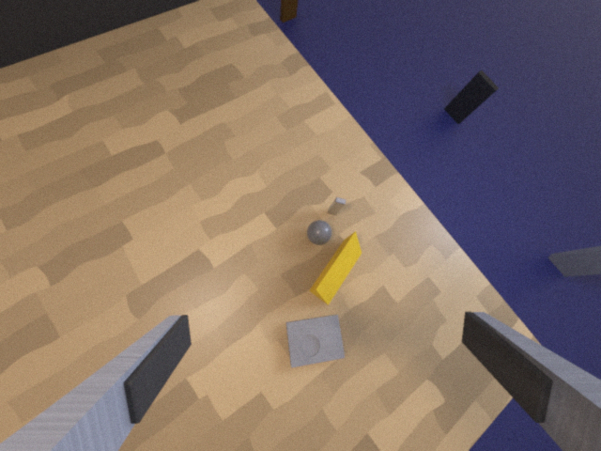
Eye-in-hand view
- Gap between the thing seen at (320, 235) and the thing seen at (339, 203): 2.5 centimeters
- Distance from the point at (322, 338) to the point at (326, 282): 9.1 centimeters
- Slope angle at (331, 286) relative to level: 58 degrees
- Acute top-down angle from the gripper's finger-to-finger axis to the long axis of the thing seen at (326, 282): 53 degrees
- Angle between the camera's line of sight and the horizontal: 73 degrees
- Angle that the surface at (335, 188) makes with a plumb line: 90 degrees
